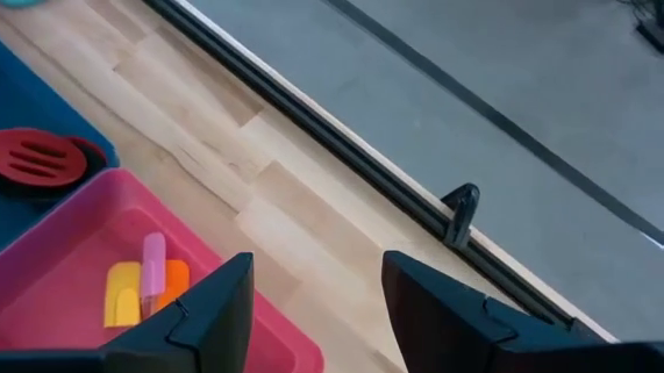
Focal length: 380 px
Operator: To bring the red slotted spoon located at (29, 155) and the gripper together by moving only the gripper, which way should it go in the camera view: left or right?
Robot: Left.
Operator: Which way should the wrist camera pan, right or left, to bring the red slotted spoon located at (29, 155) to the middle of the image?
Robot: Left.
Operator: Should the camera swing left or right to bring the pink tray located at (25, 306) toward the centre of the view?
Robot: Left.
